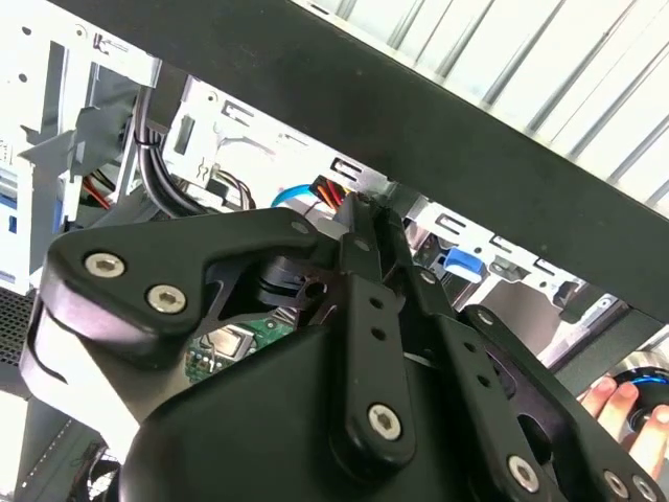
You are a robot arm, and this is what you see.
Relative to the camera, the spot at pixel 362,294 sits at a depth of 9cm.
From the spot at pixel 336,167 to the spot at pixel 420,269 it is 5cm.
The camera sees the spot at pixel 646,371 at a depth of 39cm.
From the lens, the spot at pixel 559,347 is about 19cm away.
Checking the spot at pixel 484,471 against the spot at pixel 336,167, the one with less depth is the spot at pixel 484,471.
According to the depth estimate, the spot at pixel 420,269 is 13cm from the camera.
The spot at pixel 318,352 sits 8cm from the camera.
